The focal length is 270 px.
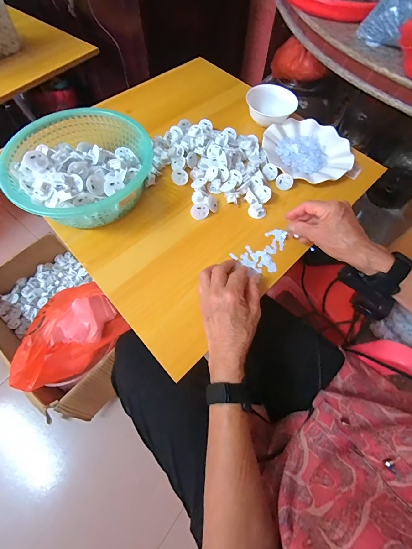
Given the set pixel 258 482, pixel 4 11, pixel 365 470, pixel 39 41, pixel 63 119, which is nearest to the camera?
pixel 365 470

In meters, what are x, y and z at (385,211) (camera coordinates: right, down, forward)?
(0.725, -0.264, 1.065)

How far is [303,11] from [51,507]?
1.528 metres

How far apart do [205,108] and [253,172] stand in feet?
0.846

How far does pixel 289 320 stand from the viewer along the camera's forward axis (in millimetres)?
539

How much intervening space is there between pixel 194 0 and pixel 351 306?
4.158 ft

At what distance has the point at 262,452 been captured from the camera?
421mm

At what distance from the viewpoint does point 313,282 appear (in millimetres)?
709

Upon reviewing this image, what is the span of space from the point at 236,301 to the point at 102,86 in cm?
105.6

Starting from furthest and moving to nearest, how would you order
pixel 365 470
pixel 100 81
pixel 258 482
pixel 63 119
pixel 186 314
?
1. pixel 100 81
2. pixel 63 119
3. pixel 186 314
4. pixel 258 482
5. pixel 365 470

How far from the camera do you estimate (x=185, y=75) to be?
641 millimetres

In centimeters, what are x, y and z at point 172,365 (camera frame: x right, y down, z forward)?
(-4.6, 12.3, 39.3)

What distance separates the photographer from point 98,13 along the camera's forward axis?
710 mm

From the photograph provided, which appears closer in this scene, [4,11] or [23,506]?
[4,11]

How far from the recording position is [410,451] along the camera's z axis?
284 mm

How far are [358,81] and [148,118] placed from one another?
0.530 meters

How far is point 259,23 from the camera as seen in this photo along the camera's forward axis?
962 millimetres

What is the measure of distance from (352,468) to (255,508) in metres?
0.110

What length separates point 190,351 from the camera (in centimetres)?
39.9

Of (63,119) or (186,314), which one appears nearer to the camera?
(186,314)

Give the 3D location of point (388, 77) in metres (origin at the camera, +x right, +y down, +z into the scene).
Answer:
(0.422, -0.456, 0.573)

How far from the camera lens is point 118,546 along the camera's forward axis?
0.810 meters

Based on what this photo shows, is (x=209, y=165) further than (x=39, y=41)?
No
